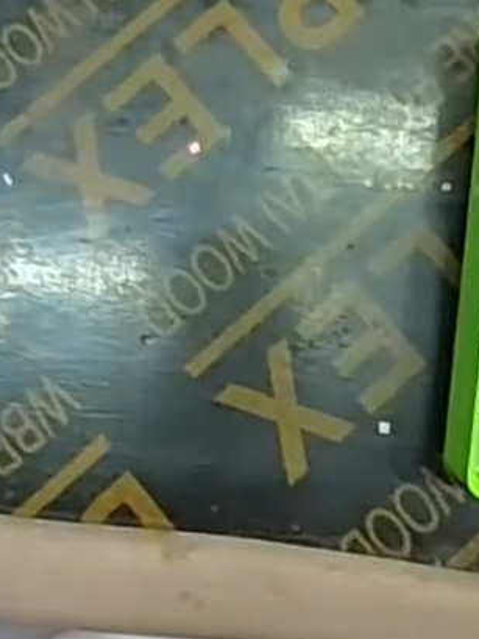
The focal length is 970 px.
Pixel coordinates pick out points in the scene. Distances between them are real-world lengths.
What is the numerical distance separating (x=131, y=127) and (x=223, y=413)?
0.321ft

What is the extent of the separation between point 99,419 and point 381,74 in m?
0.147

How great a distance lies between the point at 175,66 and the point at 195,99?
13mm

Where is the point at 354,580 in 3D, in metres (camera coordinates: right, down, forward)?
(0.034, 0.077, 0.312)

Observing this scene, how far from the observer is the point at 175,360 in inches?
12.54

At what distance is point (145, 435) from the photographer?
0.319 metres

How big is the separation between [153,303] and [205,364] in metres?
0.026

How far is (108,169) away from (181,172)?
0.080ft

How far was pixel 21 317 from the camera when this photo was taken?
316 mm

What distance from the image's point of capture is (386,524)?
0.323m

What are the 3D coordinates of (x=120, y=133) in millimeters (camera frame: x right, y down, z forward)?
(-39, -61, 317)

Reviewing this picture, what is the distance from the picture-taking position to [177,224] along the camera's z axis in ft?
1.042

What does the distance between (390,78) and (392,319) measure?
0.261 feet

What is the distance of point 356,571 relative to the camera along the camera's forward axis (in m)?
0.312

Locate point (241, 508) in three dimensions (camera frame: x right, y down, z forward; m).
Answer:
(0.000, 0.059, 0.321)

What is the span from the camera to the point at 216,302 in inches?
12.56

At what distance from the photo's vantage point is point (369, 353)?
0.321 metres

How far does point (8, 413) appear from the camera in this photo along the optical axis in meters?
0.316
